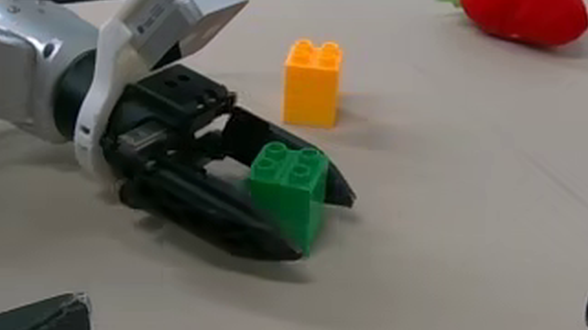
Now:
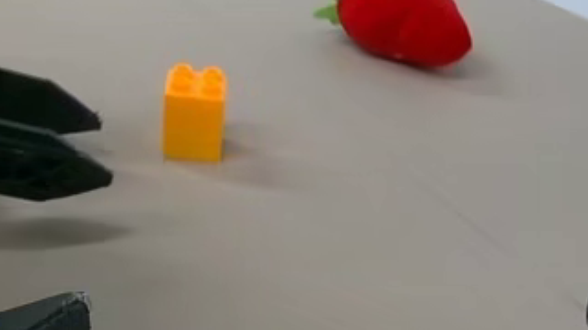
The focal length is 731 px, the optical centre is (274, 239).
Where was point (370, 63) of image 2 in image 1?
[488, 43]
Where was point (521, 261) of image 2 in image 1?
out of view
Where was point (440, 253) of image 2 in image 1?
[528, 209]
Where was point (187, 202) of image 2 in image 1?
hidden
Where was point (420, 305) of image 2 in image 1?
[500, 250]
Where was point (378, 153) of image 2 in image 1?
[482, 122]
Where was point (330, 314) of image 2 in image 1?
[415, 252]
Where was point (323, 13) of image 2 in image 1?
out of view
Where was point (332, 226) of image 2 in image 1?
[428, 182]
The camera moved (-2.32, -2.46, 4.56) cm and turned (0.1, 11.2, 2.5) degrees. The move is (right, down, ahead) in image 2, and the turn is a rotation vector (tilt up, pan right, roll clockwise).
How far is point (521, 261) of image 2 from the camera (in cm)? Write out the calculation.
Match in image 1: out of view, so can't triangulate
Depth ≈ 33.7 cm
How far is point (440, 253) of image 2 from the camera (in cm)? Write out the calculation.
Match in image 1: (528, 209)
Lens distortion: small
With the camera's turn undone = (528, 209) rotated by (-0.1, -11.2, -2.5) degrees = (375, 204)
Disparity in x = 375 − 440 = -65 px
Pixels from centre = 375 − 274 = 101 px
Depth = (focal length × move right − pixels from centre × move ahead) ÷ disparity = (731 × (-2.32) − 101 × 4.56) ÷ (-65) = (-1695.92 − 460.56) ÷ (-65) = -2156.48 ÷ (-65) = 33.2 cm
